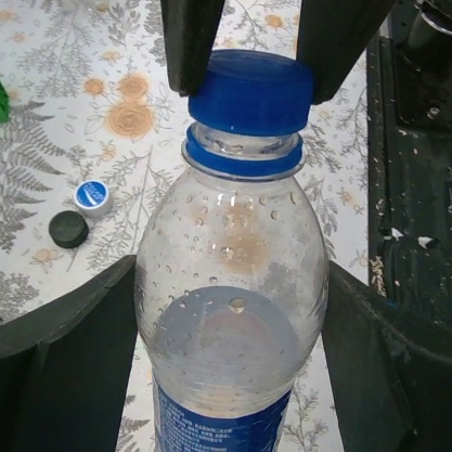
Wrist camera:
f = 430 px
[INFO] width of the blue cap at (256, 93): 2.6 cm
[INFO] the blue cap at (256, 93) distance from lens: 9.0 cm
